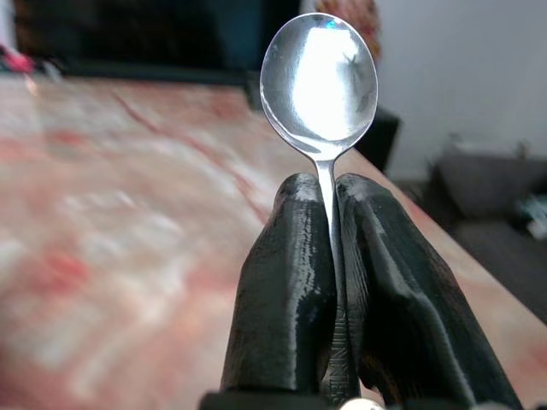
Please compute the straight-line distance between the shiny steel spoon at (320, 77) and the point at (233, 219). Around 23.1 centimeters
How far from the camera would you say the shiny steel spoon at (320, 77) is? Around 11.8 centimeters
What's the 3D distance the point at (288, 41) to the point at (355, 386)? Around 10.8 centimeters
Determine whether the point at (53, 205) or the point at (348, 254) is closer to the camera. The point at (348, 254)
